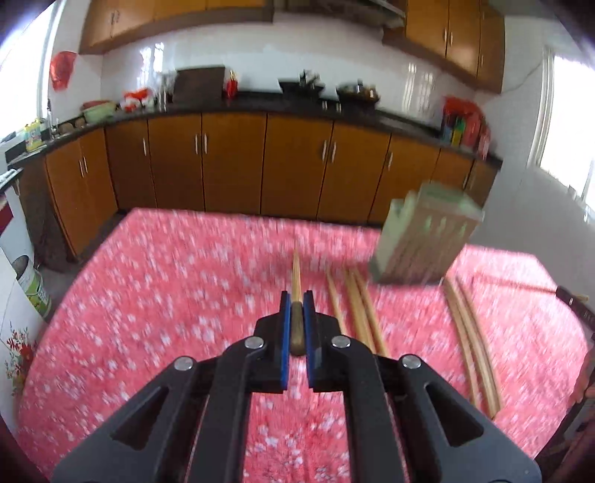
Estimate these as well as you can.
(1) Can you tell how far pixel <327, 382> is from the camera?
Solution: 6.6 centimeters, roughly.
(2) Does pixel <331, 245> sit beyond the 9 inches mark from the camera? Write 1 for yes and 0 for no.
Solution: 1
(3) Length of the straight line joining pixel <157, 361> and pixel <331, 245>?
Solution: It comes to 29.7 centimeters.
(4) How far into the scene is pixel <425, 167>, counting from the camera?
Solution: That's 131.9 centimeters.
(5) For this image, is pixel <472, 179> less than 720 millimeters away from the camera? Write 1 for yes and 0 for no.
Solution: 0
